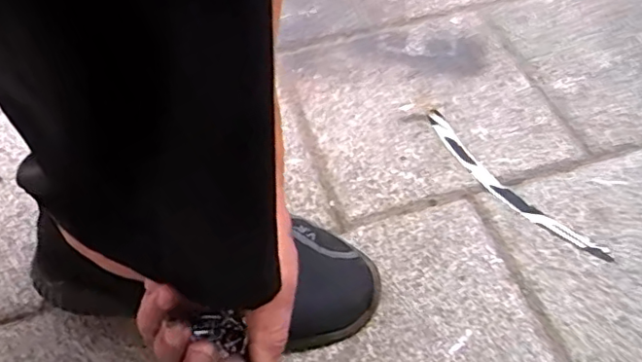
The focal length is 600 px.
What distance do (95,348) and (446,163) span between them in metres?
0.338

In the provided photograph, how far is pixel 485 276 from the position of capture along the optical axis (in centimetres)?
47.9

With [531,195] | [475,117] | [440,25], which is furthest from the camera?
[440,25]

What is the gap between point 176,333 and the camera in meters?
0.328

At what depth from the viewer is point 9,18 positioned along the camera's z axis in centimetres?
23.3

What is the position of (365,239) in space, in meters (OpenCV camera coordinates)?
(0.038, 0.050, 0.508)

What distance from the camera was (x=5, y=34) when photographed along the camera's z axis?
0.238 m

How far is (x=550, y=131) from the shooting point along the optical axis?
570 millimetres

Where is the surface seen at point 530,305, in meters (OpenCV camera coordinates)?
(0.164, 0.097, 0.465)

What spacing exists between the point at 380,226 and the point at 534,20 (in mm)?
331

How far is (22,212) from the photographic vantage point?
53.9 centimetres

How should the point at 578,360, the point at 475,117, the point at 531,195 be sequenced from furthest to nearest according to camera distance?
1. the point at 475,117
2. the point at 531,195
3. the point at 578,360

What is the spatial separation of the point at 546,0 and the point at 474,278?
0.392 m

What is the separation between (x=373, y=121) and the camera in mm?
591

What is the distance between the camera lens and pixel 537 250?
0.493 meters

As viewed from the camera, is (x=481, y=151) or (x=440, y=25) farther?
(x=440, y=25)

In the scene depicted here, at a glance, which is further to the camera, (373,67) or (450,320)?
(373,67)

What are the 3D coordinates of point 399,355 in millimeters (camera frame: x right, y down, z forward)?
(58, 130, 444)

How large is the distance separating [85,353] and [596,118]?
1.649 feet

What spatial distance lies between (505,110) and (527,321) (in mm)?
228

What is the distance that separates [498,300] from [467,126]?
0.186 meters

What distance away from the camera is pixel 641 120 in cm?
57.4

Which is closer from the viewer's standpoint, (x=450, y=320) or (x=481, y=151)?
(x=450, y=320)
